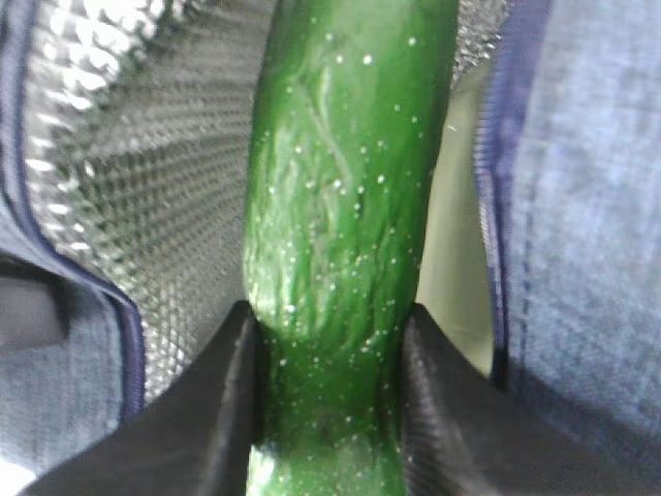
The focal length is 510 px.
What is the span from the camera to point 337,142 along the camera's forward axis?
0.08m

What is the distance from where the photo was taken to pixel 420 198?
0.09 metres

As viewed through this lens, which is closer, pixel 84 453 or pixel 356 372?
pixel 84 453

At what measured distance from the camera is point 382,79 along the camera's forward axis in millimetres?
82

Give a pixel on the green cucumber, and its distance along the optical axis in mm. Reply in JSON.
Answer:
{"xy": [340, 155], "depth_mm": 84}

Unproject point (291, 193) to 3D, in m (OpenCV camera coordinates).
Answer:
(-0.007, -0.006, 0.086)

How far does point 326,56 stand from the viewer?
0.08 meters

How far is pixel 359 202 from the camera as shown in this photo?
8.6 centimetres

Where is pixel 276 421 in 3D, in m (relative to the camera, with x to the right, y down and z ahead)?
(-0.011, 0.037, 0.097)

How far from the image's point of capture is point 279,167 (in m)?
0.09

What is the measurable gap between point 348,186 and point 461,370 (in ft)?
0.12

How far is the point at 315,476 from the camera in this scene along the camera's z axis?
0.324 ft

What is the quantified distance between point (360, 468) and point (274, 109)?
0.230ft

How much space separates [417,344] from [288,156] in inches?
1.66

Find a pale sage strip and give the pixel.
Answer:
(454,258)

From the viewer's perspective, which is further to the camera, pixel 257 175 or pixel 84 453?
pixel 257 175

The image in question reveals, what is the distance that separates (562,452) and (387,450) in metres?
0.04

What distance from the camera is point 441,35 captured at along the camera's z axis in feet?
0.28
